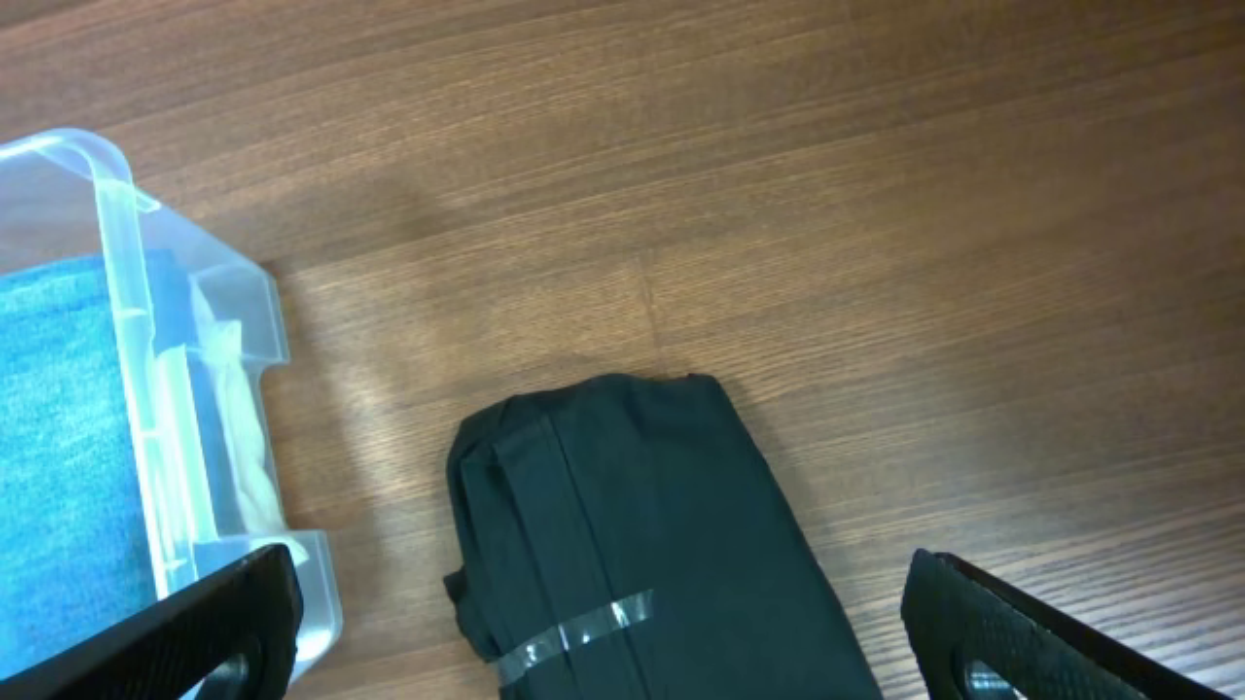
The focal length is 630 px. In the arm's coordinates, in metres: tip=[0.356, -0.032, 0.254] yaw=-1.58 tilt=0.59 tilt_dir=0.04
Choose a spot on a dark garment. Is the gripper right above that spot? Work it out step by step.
Dark garment: pixel (615, 494)
Where the gripper would land: (634, 488)
Offset right in the image ≈ -0.009 m
Offset up in the image ≈ -0.003 m
Image right, in the arm's axes = (cos(yaw), sin(yaw)) = (cos(-1.58), sin(-1.58)) = (-0.009, -1.000)
Image up, in the arm's axes = (-sin(yaw), cos(yaw)) = (1.000, -0.009)
Move = offset right × image right + offset up × image up = -0.009 × (-0.009, -1.000) + (-0.003) × (1.000, -0.009) = (-0.003, 0.009) m
Goal = tip + move = (0.356, -0.032) + (-0.003, 0.009) = (0.353, -0.023) m
Length of the move = √((-0.003)² + 0.009²) = 0.009 m
Lined up (within 0.02 m)? 0.009 < 0.02, so yes
